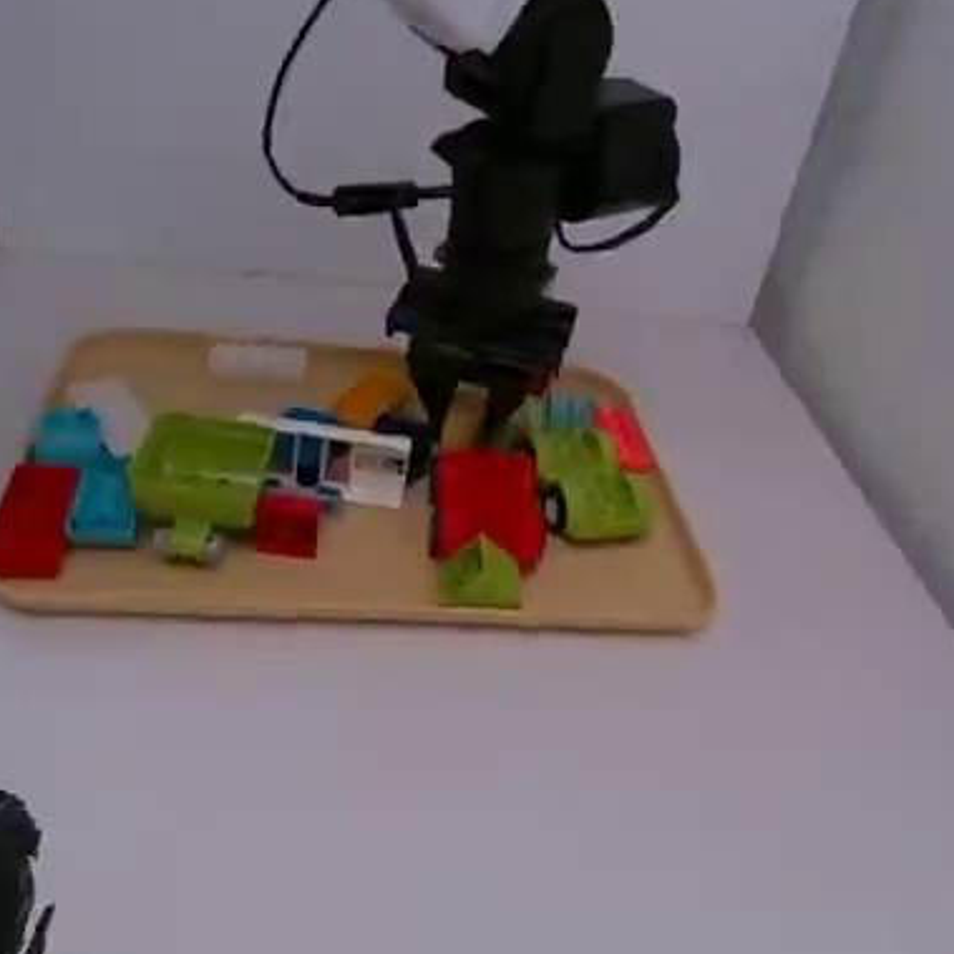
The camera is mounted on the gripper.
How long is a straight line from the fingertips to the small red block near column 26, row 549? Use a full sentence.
The small red block near column 26, row 549 lies roughly 43.6 cm from the fingertips.
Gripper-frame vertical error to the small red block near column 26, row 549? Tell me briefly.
Go 16.1 cm down.
